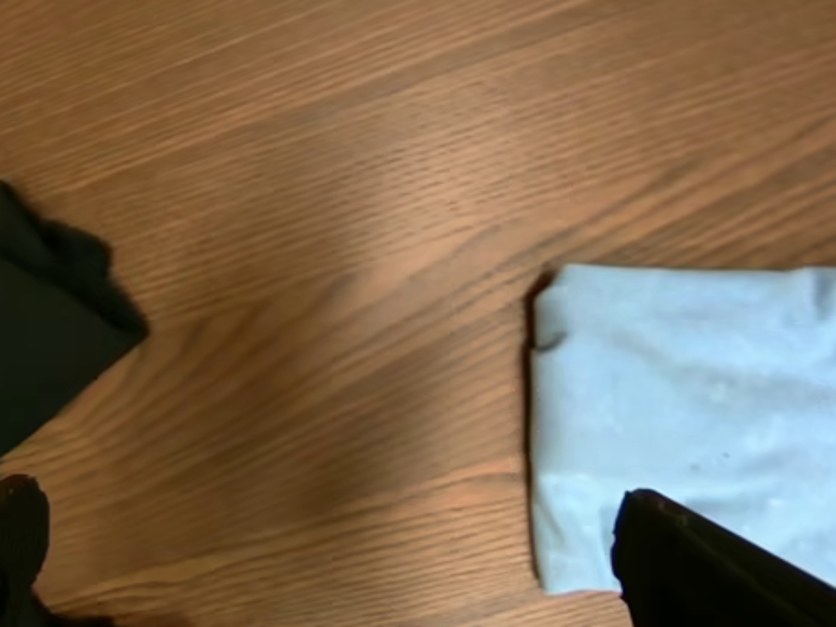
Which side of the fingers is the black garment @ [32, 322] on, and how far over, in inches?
Close to 5.7 inches left.
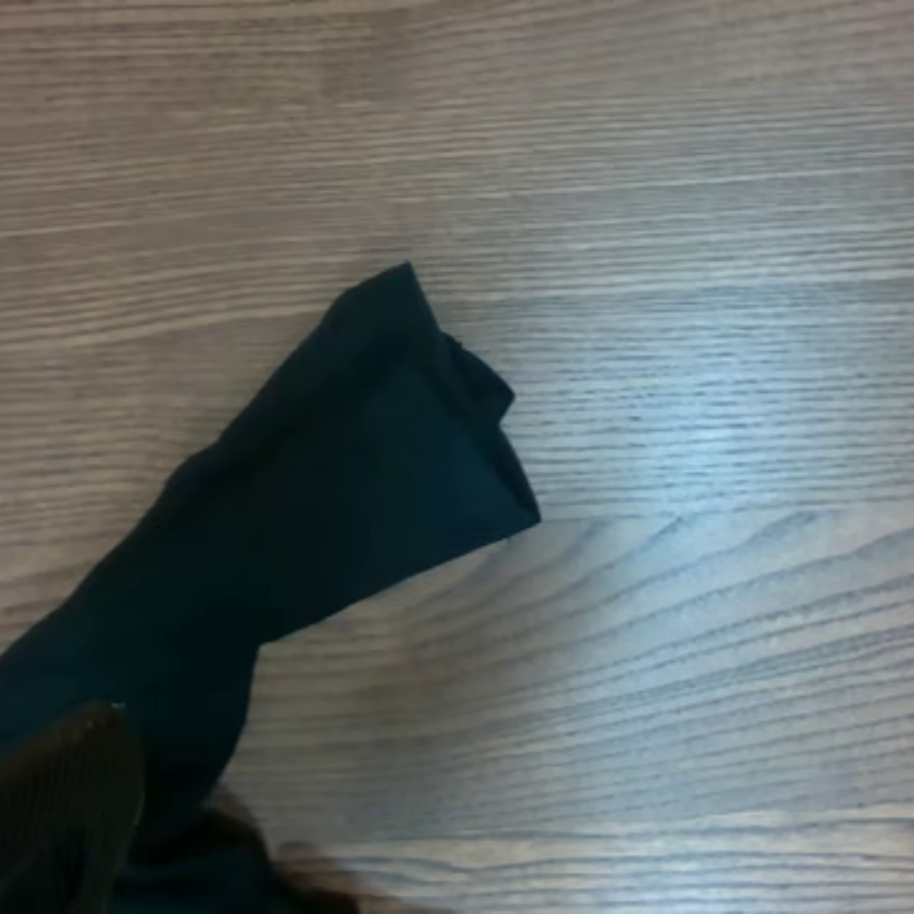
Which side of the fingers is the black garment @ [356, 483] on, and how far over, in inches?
Close to 2.4 inches left.
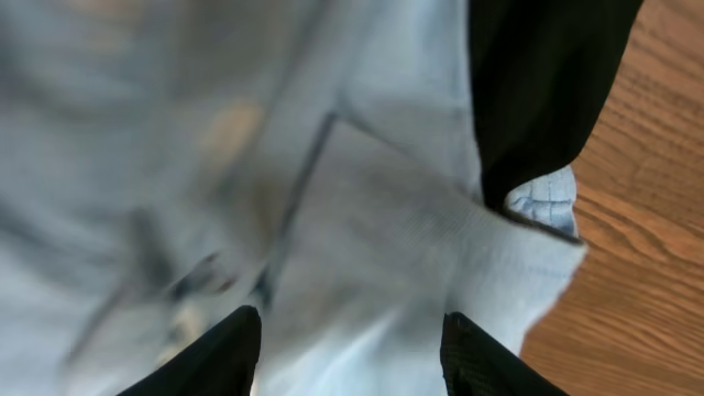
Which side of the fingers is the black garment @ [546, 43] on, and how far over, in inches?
Close to 2.2 inches right.
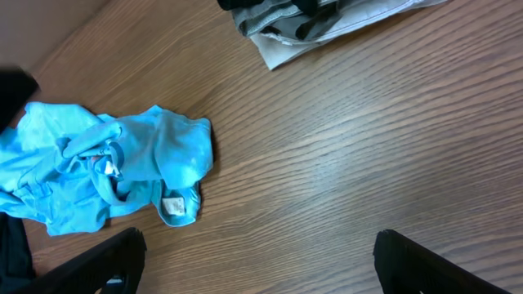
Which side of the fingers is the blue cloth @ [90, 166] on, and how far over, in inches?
Close to 10.7 inches left.
